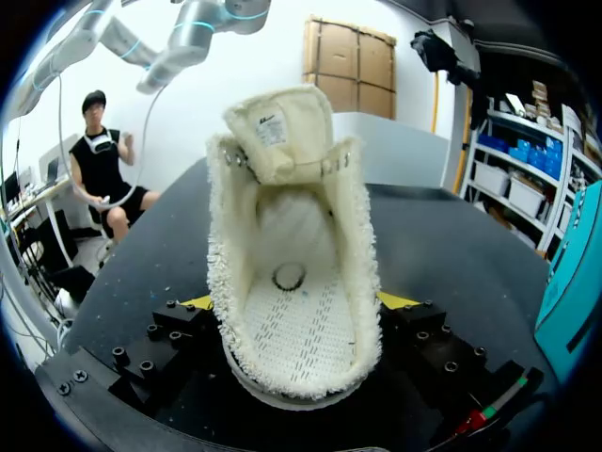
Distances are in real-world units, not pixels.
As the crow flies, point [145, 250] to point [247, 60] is 158.1 cm.
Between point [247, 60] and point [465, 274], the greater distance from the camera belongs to point [247, 60].
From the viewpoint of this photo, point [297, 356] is 7.4 cm away.
